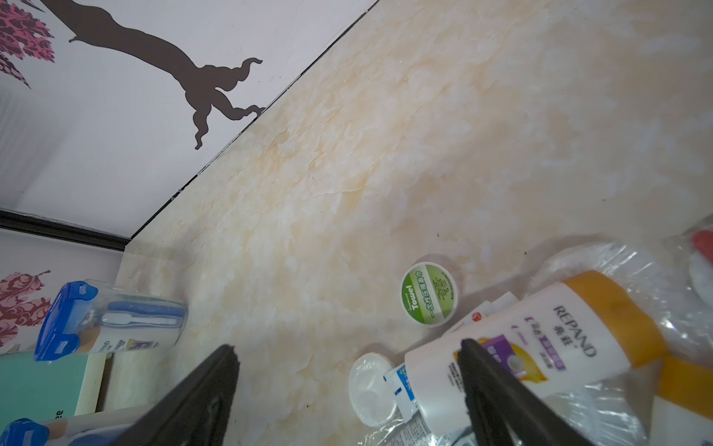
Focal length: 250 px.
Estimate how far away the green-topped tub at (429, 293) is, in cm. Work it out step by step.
Real size ≈ 4.7 cm
Opposite edges: (414, 320), (444, 268)
Size in the image = sqrt((444 - 414)^2 + (320 - 268)^2) = 60 px
Distance = focal length * real size / size in the image = 250 * 4.7 / 60 = 19.6 cm
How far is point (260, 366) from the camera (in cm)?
28.8
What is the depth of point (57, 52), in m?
0.397
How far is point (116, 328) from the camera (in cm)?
33.9
